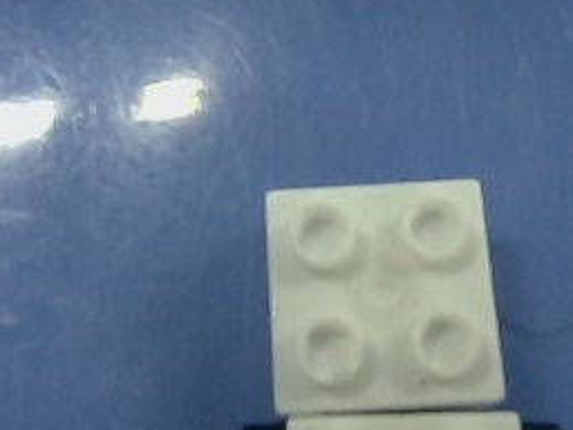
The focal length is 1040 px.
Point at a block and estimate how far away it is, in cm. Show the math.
Location: (379, 272)
Edge pixels: (379, 186), (389, 408)
Span in pixels = sqrt((389 - 379)^2 + (408 - 186)^2) = 222 px
Real span ≈ 3.1 cm
Distance from the camera = focal length * real span / span in pixels = 1040 * 3.1 / 222 = 14.5 cm
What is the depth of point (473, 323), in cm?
14.2
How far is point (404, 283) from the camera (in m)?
0.147
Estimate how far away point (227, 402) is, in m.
0.162
